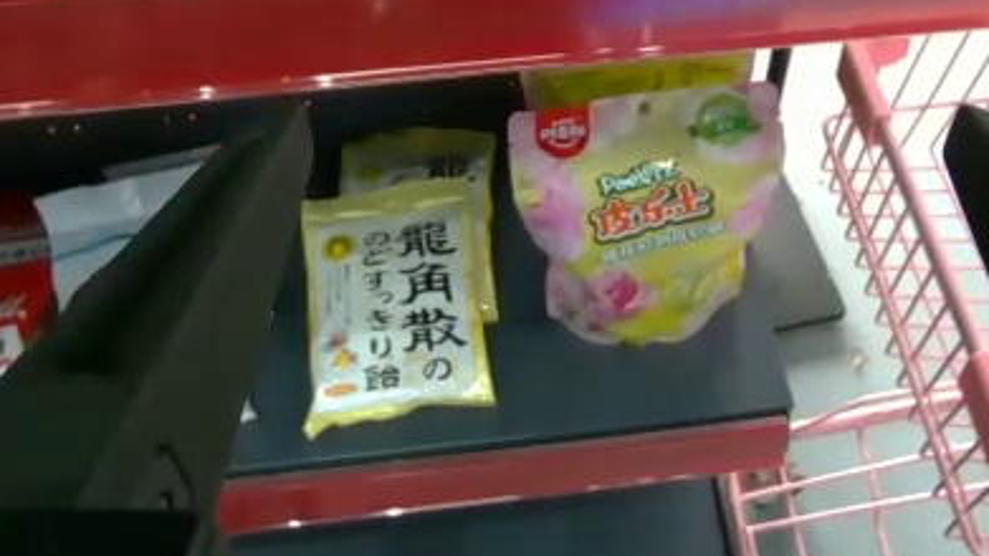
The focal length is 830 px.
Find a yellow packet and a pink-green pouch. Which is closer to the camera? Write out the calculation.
Yellow packet: at (398, 312), depth ≈ 61.1 cm
Pink-green pouch: at (646, 211), depth ≈ 53.6 cm
Comparison: 53.6 < 61.1
Answer: pink-green pouch
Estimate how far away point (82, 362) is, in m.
0.08
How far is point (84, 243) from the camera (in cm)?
61.4
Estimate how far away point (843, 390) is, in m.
1.14
